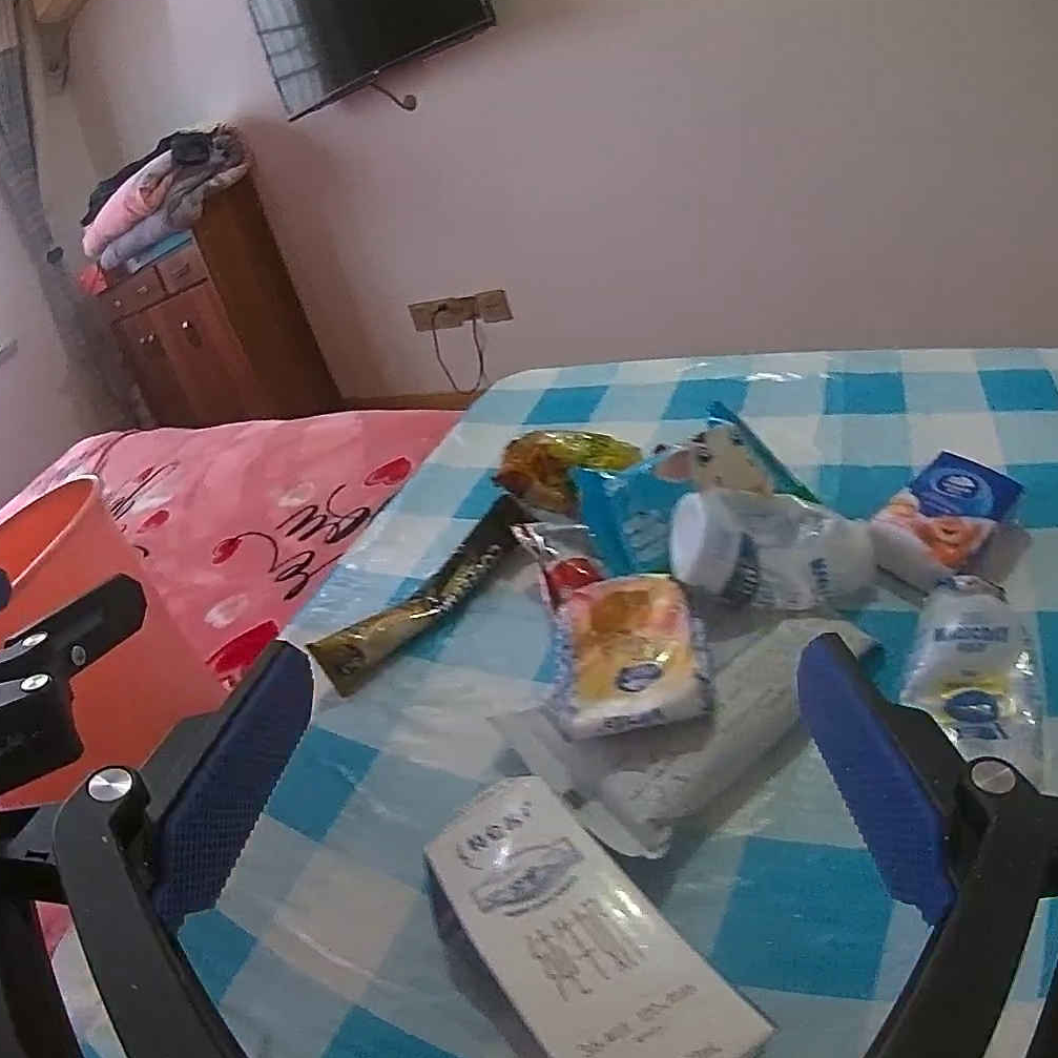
Question: How wide is the packet located at <630, 658> where the fingers would close on it in centimetres?
Answer: Somewhere near 5.5 cm.

Question: Is the packet located at <630, 658> nearer to the camera than the white carton located at <594, 941>, or the other way round?
Answer: That would be the white carton.

